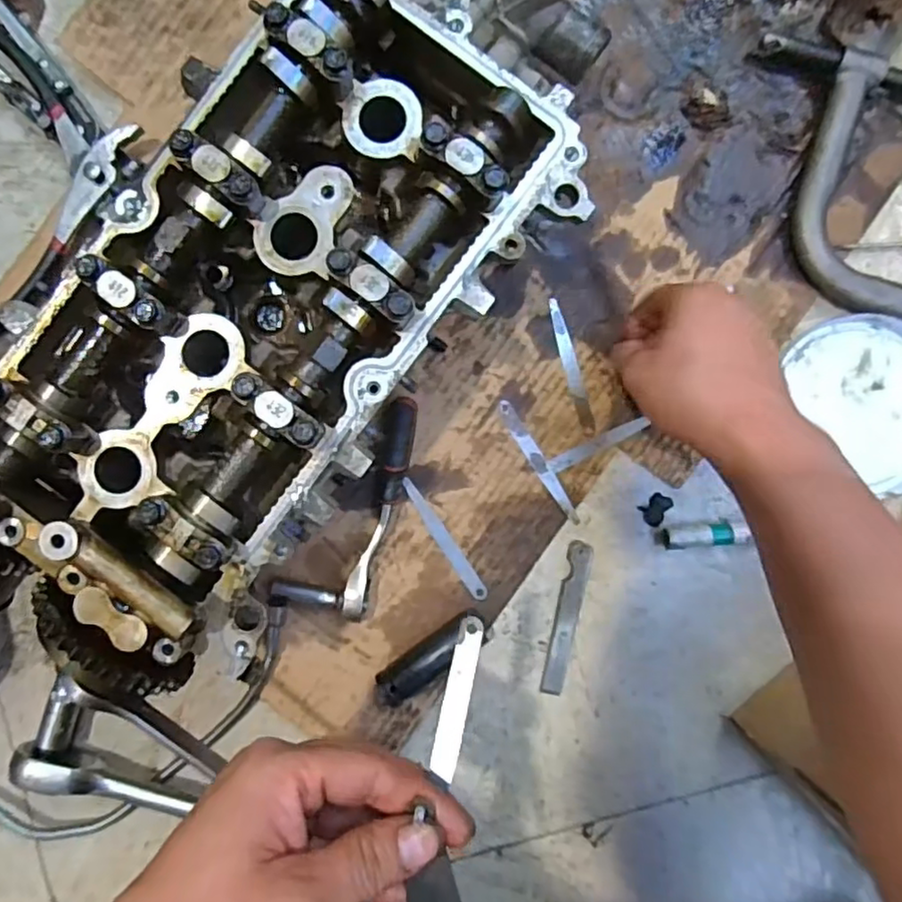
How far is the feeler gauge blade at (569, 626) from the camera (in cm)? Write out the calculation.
Edges: (583, 541), (550, 694)
Actual span ≈ 10.8 cm
Apparent span = sqrt((583 - 550)^2 + (694 - 541)^2) = 157 px
Focal length ≈ 640 px
Distance = focal length * actual span / apparent span = 640 * 10.8 / 157 = 44.0 cm
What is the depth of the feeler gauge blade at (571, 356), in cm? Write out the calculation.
Edges: (552, 297), (588, 430)
Actual span ≈ 9.5 cm
Apparent span = sqrt((588 - 552)^2 + (430 - 297)^2) = 138 px
Distance = focal length * actual span / apparent span = 640 * 9.5 / 138 = 44.1 cm
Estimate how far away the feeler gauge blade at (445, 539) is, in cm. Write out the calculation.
Edges: (403, 479), (484, 600)
Actual span ≈ 10.0 cm
Apparent span = sqrt((484 - 403)^2 + (600 - 479)^2) = 146 px
Distance = focal length * actual span / apparent span = 640 * 10.0 / 146 = 43.8 cm
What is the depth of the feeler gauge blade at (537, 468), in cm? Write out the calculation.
Edges: (500, 401), (578, 523)
Actual span ≈ 10.0 cm
Apparent span = sqrt((578 - 500)^2 + (523 - 401)^2) = 145 px
Distance = focal length * actual span / apparent span = 640 * 10.0 / 145 = 44.1 cm
